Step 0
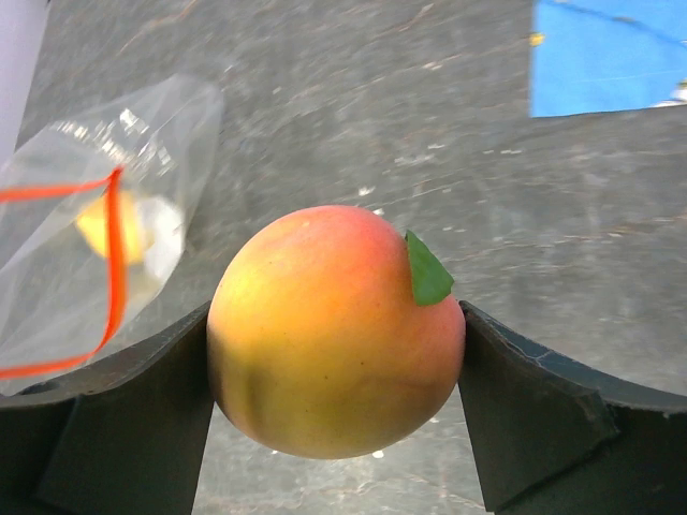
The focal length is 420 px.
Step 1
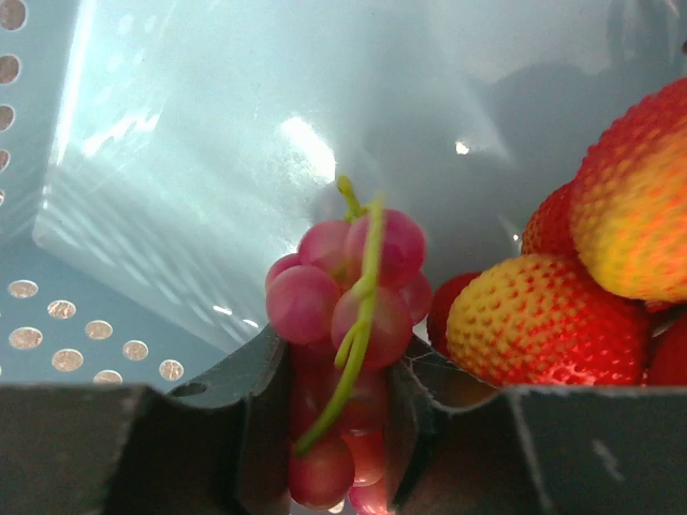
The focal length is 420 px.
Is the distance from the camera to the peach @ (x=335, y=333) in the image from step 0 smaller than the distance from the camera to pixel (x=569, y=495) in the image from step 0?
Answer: Nope
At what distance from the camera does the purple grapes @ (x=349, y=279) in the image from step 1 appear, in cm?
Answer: I'd say 10.0 cm.
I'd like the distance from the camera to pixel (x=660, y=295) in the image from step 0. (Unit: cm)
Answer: Approximately 28.1 cm.
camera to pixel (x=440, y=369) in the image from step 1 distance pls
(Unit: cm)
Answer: Pixel (x=440, y=369) in the image from step 1 sits about 8.6 cm away.
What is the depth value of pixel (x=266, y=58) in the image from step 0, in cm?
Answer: Depth: 45.5 cm.
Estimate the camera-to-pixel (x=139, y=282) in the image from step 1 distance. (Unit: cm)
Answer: 16.9 cm from the camera.
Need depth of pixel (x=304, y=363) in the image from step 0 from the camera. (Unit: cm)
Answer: Somewhere near 10.4 cm.
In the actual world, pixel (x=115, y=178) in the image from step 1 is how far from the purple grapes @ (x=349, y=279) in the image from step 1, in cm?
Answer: Around 10.1 cm, point to point.
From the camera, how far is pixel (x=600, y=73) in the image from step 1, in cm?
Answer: It's about 10.8 cm away.
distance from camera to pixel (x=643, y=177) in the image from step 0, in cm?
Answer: Looks like 29.6 cm.
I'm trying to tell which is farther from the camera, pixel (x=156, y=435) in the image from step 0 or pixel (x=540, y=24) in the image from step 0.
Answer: It's pixel (x=540, y=24) in the image from step 0.
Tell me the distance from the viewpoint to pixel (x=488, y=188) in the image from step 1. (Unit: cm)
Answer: About 12.7 cm.
